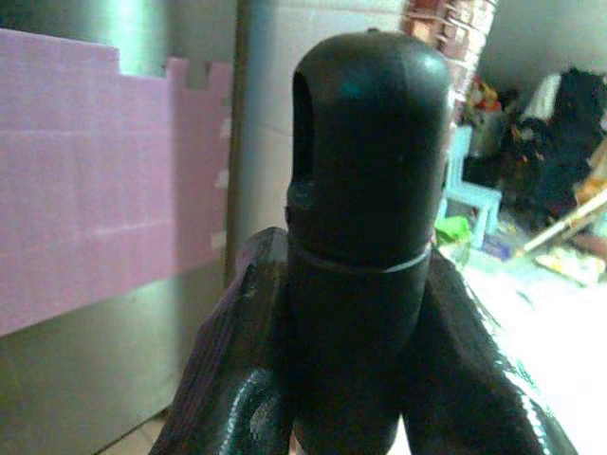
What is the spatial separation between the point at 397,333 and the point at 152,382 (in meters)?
0.93

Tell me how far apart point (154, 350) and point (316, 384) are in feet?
2.80

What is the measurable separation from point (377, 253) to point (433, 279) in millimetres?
20

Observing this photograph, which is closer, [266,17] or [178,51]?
[178,51]

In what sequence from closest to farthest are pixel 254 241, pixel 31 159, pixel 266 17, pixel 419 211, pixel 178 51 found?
1. pixel 419 211
2. pixel 254 241
3. pixel 31 159
4. pixel 178 51
5. pixel 266 17

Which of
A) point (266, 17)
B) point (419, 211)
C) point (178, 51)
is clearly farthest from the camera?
point (266, 17)

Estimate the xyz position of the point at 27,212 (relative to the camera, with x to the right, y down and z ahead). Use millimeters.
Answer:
(-382, -15, 533)

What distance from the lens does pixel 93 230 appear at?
614mm

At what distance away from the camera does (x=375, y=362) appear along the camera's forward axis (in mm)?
64

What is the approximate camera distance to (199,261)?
2.702 feet

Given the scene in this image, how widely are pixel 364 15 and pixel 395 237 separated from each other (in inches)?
26.69

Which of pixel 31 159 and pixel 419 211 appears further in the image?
pixel 31 159

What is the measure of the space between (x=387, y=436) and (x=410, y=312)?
1.26 inches

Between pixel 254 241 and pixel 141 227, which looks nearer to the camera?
pixel 254 241

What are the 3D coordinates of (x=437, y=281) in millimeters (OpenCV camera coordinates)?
(25, 11, 70)

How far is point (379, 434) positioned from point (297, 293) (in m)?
0.04

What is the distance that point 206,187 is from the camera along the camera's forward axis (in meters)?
0.76

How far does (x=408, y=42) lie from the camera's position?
0.06 metres

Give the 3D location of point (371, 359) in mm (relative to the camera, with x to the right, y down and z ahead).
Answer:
(11, 23, 64)

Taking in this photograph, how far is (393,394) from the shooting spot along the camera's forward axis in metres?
0.07

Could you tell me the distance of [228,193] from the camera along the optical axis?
82.6 centimetres

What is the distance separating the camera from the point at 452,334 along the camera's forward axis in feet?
0.20

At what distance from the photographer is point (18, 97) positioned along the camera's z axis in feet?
1.58
